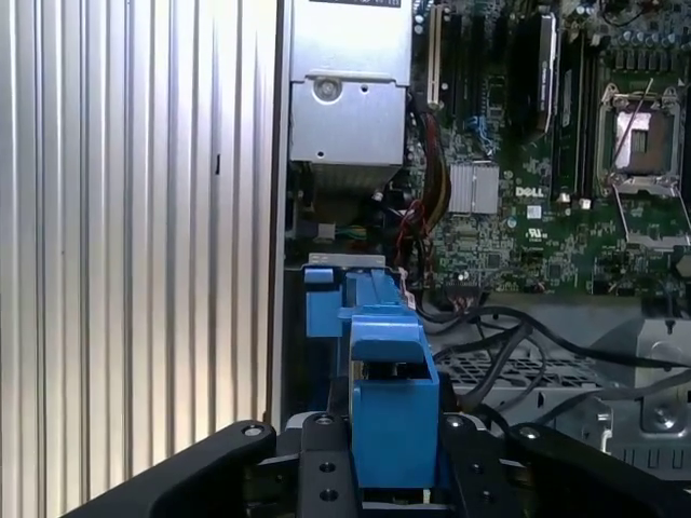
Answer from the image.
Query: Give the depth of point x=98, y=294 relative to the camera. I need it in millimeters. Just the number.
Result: 388
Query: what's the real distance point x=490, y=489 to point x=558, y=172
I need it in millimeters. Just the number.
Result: 361
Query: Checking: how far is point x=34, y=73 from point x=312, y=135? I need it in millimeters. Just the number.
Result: 316
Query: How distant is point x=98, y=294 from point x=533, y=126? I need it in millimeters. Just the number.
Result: 397
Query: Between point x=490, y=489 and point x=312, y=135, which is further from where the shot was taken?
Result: point x=312, y=135
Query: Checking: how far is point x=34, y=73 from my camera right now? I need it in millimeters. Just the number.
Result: 379
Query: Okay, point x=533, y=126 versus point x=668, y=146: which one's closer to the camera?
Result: point x=533, y=126
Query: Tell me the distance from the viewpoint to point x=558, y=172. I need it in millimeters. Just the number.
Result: 382
